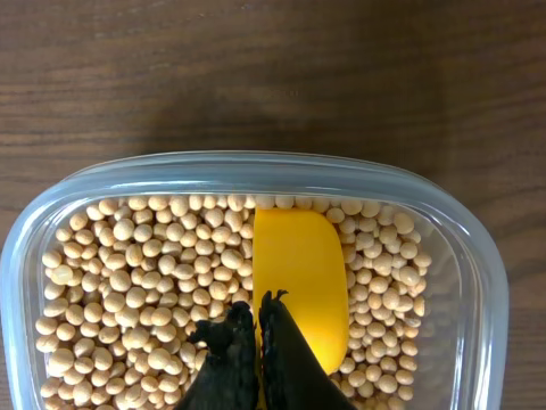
> The stiff yellow scoop: nearer than 2 cm to the end effector's fingertips? Answer yes or no.
no
